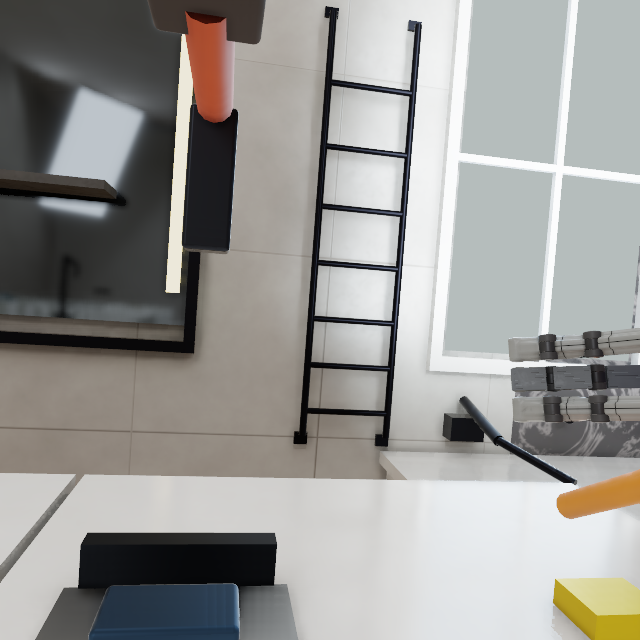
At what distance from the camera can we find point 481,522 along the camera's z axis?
58.7cm

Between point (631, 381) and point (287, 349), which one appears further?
point (287, 349)

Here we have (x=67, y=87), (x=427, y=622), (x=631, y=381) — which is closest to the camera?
(x=427, y=622)

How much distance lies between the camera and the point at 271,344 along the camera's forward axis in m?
1.79

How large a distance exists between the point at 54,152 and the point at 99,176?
142mm

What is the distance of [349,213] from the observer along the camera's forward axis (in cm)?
181.5

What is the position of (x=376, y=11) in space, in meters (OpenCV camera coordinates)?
(0.185, -1.012, 1.795)

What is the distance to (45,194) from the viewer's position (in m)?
1.62

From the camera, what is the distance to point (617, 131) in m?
1.95

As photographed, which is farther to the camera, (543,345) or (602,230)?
(602,230)

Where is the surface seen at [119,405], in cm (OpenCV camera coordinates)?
(-63.2, 26.9, 172.5)

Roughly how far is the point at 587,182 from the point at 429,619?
1906mm

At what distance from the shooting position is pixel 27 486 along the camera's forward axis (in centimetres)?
59.3

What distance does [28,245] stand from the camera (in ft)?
5.33

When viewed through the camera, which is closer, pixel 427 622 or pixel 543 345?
pixel 427 622

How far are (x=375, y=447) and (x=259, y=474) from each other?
402mm

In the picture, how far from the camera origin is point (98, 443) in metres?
1.72

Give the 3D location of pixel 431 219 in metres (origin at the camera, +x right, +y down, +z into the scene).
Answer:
(0.379, -0.342, 1.863)

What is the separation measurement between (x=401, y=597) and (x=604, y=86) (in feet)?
6.76

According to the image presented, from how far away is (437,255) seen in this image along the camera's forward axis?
185.1 centimetres

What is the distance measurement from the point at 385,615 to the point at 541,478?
1.48 m

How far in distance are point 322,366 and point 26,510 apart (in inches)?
49.95

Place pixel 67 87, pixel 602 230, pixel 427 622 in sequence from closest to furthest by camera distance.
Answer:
pixel 427 622
pixel 67 87
pixel 602 230
